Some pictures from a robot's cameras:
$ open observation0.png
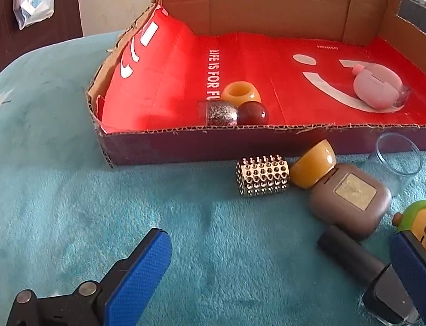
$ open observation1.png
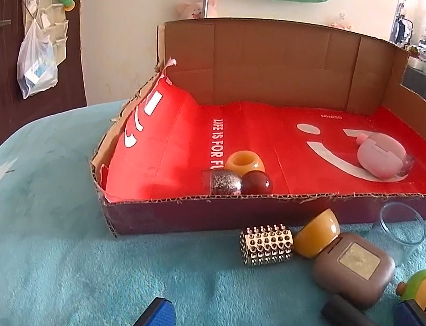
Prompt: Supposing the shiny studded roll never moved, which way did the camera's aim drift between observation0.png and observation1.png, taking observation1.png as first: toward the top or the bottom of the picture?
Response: The bottom.

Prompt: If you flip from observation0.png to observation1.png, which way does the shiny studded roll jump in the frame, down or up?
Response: Down.

